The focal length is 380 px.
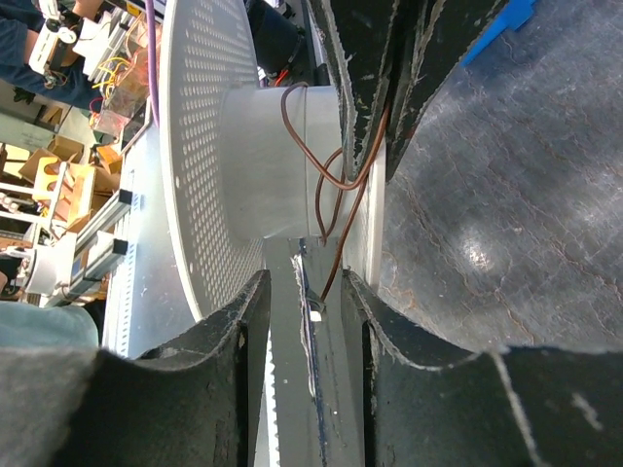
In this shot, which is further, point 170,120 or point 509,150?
point 509,150

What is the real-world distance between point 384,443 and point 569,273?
0.198m

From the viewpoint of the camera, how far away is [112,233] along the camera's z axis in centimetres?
81.2

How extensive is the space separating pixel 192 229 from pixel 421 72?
3.42 inches

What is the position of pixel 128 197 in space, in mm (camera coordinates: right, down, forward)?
(-362, -72, 757)

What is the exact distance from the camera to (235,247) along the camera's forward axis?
0.603 feet

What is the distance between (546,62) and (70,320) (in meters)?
0.975

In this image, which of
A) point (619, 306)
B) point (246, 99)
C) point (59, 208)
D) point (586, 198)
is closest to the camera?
point (246, 99)

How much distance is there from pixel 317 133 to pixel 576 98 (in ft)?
0.598

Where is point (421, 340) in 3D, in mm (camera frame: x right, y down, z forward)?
(24, 23, 82)

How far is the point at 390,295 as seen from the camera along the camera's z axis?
29.7 cm

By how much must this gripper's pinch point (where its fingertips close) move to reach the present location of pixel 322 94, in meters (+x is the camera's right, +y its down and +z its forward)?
(0.008, -0.080, 0.019)

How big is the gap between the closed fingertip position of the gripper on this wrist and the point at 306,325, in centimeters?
20.9

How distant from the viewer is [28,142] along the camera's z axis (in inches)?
164.69

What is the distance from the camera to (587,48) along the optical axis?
0.779 ft

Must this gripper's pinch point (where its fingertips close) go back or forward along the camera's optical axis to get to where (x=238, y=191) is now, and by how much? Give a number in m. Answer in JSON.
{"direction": "forward", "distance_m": 0.026}

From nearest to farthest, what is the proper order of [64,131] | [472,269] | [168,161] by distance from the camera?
[168,161] < [472,269] < [64,131]

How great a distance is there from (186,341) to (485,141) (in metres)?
0.258

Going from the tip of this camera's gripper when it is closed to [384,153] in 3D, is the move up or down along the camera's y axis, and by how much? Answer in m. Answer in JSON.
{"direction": "up", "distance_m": 0.042}

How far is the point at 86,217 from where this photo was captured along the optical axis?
2425mm

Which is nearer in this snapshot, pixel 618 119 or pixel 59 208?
pixel 618 119

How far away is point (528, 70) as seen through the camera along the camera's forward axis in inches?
10.25

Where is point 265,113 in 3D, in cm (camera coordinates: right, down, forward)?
(-2.0, -5.4, 16.9)

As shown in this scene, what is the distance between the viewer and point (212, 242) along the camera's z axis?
0.505 ft

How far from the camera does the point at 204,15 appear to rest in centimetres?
14.5

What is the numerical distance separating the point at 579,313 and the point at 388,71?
0.197m

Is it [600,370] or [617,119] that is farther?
[617,119]
